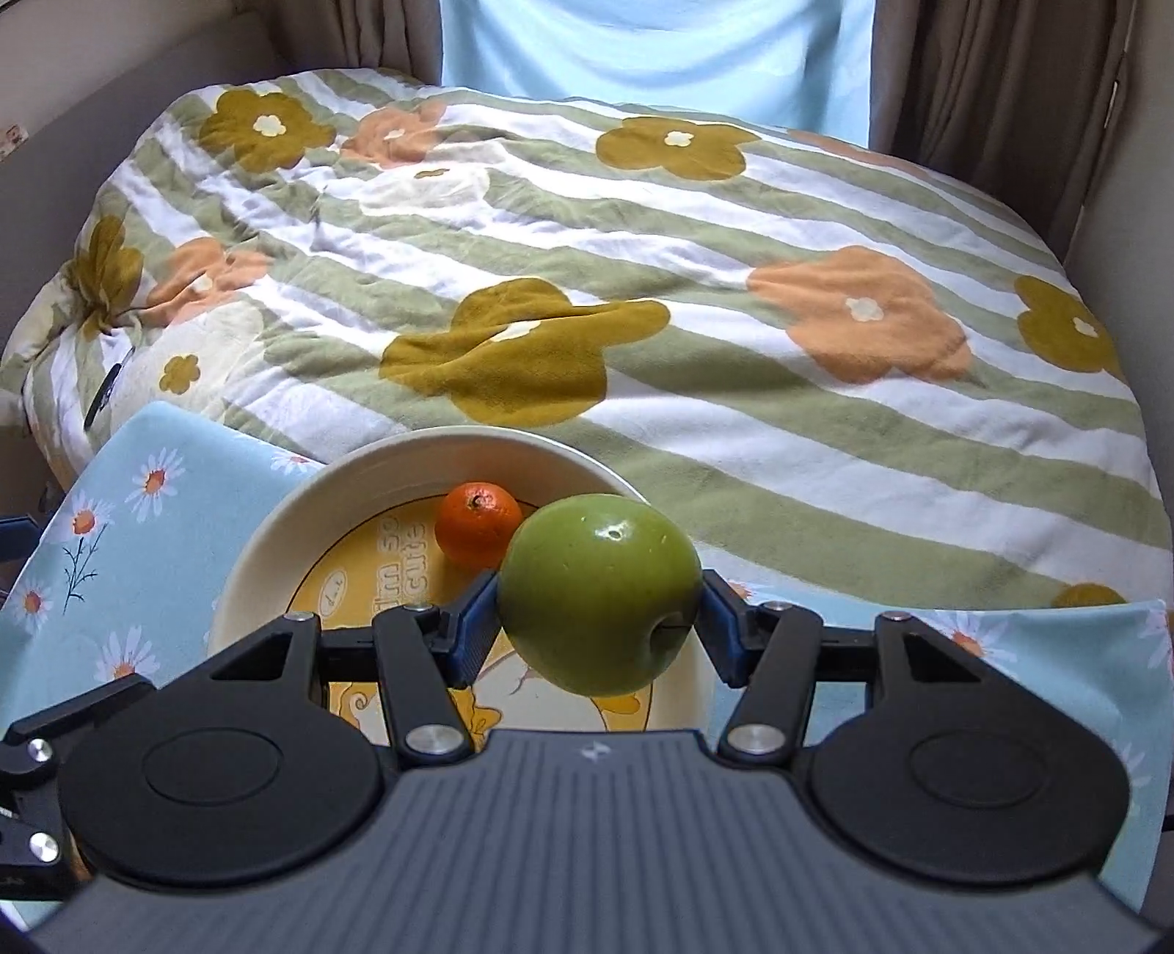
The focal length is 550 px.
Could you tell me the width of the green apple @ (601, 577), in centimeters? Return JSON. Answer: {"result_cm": 5}
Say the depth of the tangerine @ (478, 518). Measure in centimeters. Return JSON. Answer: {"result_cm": 21}
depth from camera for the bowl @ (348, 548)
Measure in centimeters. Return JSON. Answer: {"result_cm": 23}
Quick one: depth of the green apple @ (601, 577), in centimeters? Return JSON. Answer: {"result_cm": 11}
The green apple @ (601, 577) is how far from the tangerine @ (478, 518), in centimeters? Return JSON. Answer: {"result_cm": 11}
